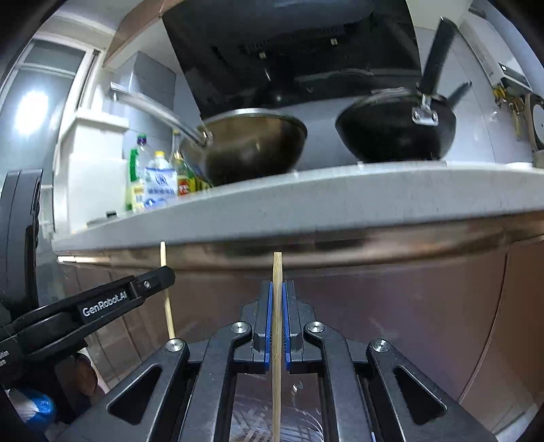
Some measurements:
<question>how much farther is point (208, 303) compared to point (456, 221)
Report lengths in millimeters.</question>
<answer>~80 mm.</answer>
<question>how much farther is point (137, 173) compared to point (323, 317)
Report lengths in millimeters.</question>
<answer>~317 mm.</answer>
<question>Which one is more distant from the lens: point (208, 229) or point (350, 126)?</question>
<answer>Point (350, 126).</answer>
